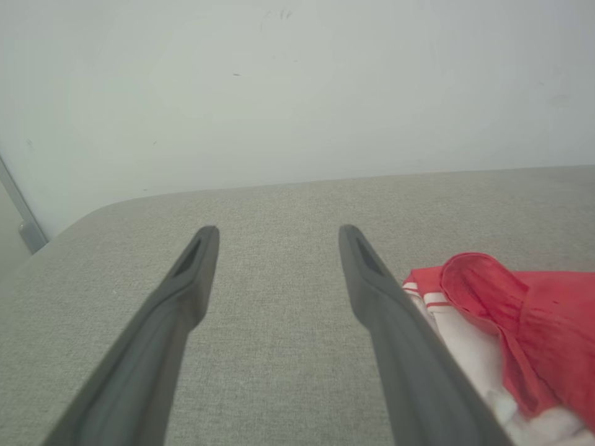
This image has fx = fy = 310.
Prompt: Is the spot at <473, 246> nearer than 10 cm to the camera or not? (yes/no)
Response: No

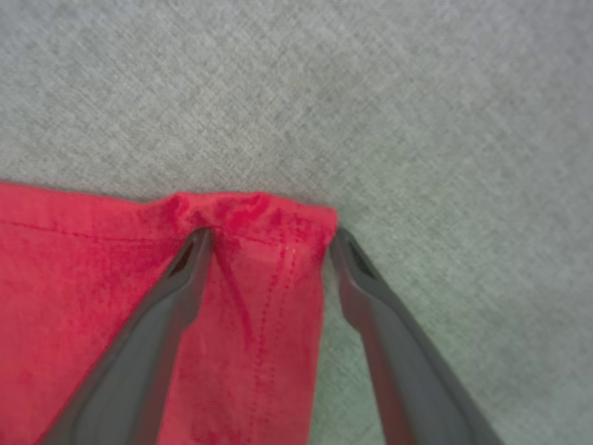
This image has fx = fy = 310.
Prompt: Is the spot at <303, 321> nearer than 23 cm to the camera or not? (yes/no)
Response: Yes

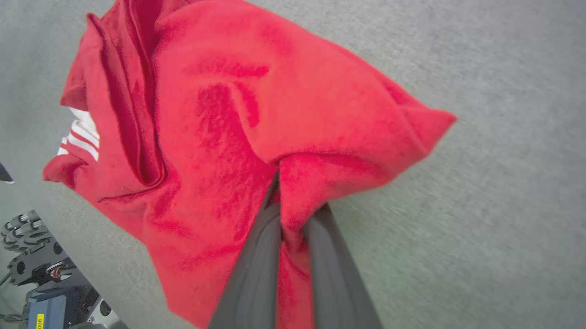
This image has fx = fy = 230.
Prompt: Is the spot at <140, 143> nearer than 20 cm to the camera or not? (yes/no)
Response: Yes

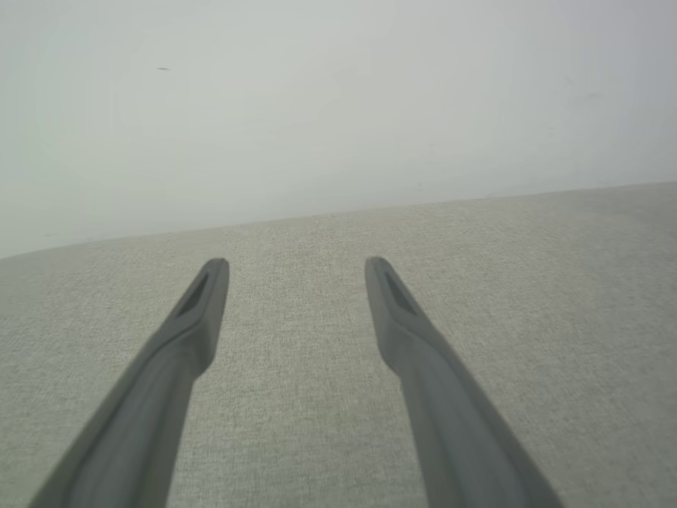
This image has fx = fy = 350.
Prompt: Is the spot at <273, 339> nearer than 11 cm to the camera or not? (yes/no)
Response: No

